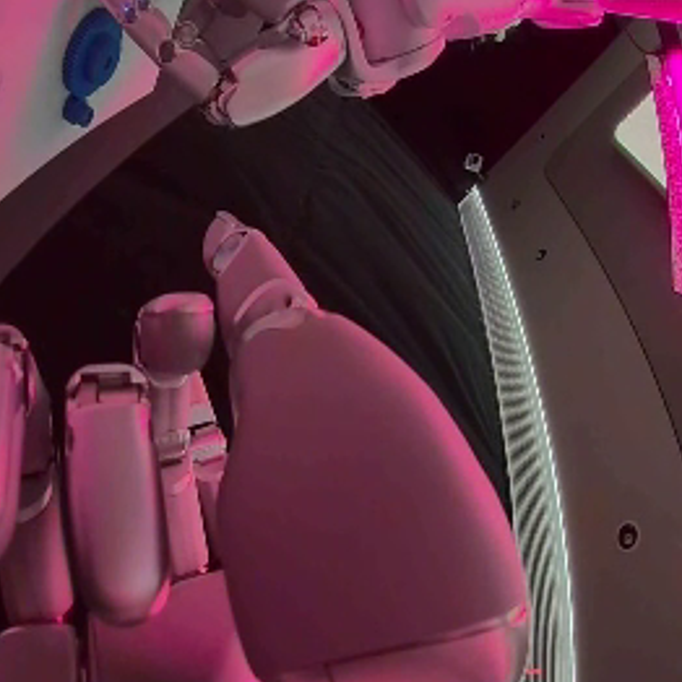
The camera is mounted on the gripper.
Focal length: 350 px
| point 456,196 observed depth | 11 ft |
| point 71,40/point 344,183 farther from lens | point 344,183 |
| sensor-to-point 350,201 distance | 5 ft |
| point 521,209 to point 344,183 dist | 6 ft |
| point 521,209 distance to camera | 9 ft |
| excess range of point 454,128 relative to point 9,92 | 9 ft |
